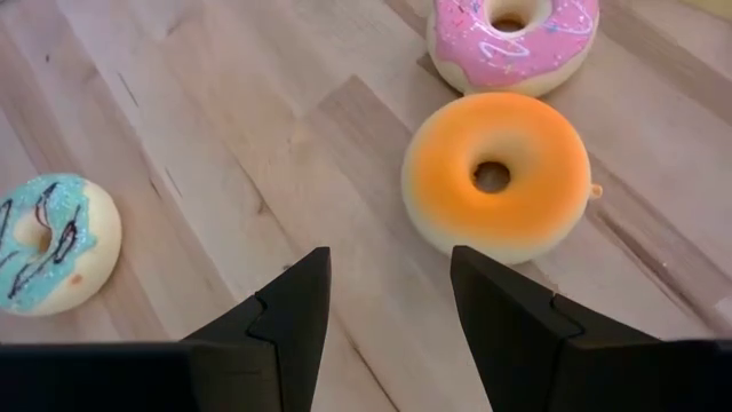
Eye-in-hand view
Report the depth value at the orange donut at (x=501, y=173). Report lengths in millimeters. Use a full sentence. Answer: The distance from the camera to the orange donut at (x=501, y=173) is 182 millimeters.
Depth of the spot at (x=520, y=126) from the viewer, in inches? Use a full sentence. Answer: Looking through the camera, the spot at (x=520, y=126) is about 6.7 inches away.
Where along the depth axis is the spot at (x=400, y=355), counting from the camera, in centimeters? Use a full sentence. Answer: The spot at (x=400, y=355) sits 18.4 centimeters from the camera.
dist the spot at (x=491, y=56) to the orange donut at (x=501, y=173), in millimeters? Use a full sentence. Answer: The orange donut at (x=501, y=173) lies at a distance from the spot at (x=491, y=56) of about 56 millimeters.
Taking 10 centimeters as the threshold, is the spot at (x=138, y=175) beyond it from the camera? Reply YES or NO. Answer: YES
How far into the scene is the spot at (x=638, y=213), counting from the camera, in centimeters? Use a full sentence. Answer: Relative to the camera, the spot at (x=638, y=213) sits at a depth of 17.6 centimeters.
